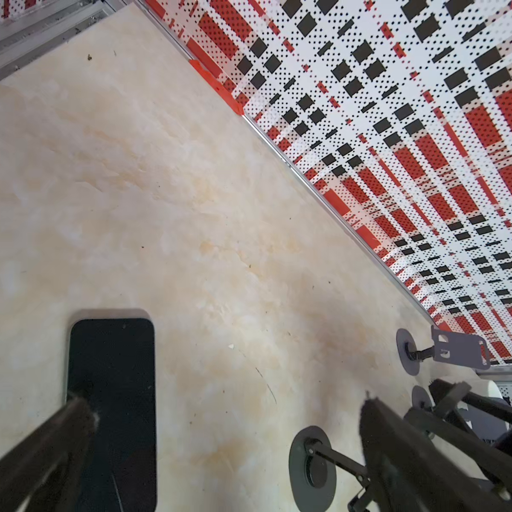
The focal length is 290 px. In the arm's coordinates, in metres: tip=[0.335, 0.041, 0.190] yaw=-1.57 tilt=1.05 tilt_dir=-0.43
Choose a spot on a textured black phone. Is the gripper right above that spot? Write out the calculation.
Textured black phone: pixel (111, 363)
Where the gripper would land: (84, 410)
Error right in the picture: about 0.013 m
Error up in the picture: about 0.033 m
Picture right, in the arm's axes = (cos(yaw), sin(yaw)) = (cos(-1.57), sin(-1.57)) = (0.001, -1.000)
Picture up, in the arm's axes = (-sin(yaw), cos(yaw)) = (1.000, 0.001)
Move = error right * picture right + error up * picture up = 0.013 * (0.001, -1.000) + 0.033 * (1.000, 0.001) = (0.033, -0.013) m
Goal = tip + move = (0.335, 0.041) + (0.033, -0.013) = (0.368, 0.028) m
Distance to move = sqrt(0.033^2 + (-0.013)^2) = 0.035 m
Lined up (within 0.02 m)? 0.035 >= 0.02, so no
